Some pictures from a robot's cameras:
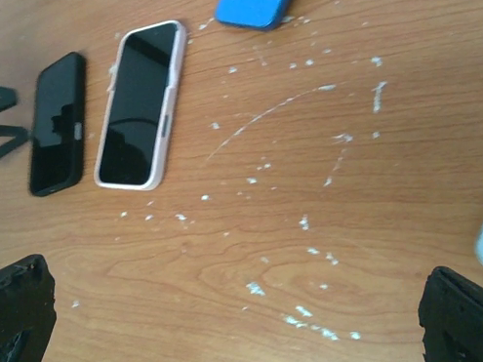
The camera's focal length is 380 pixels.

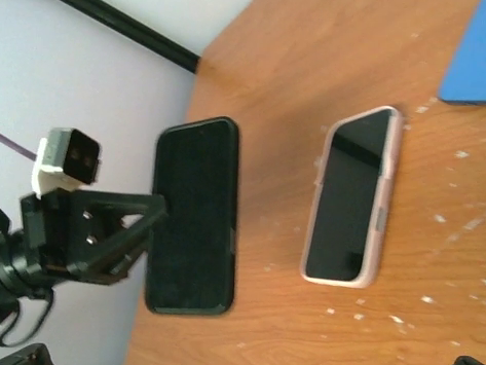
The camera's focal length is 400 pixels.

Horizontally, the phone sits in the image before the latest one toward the left.
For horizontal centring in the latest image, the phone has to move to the left.
